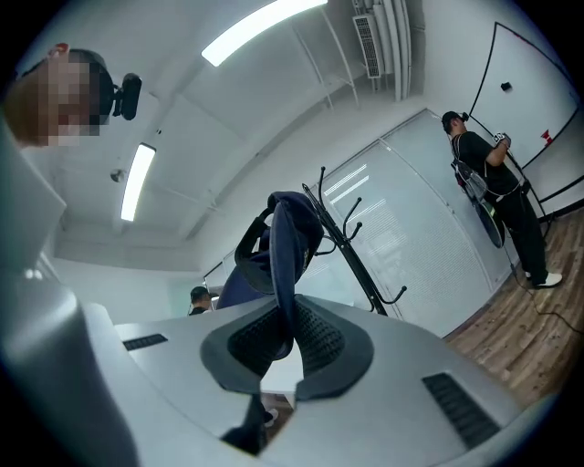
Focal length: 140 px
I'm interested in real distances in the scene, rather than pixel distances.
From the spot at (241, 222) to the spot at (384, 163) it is 210.0 centimetres.
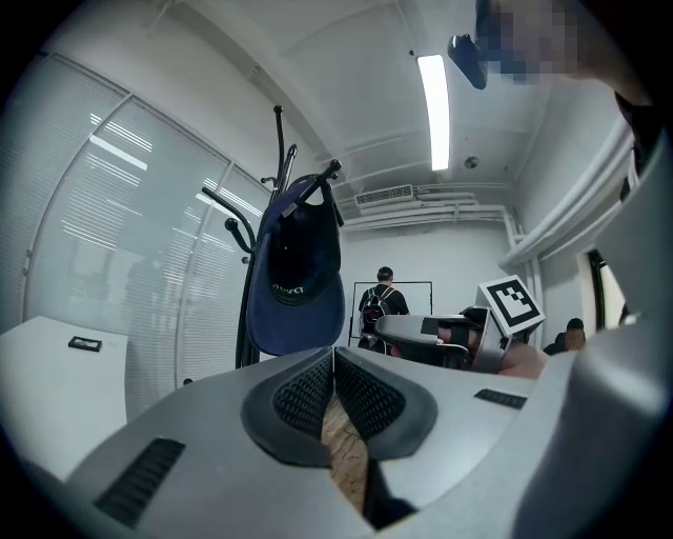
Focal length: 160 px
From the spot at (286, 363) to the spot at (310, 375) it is 1.5 centimetres.
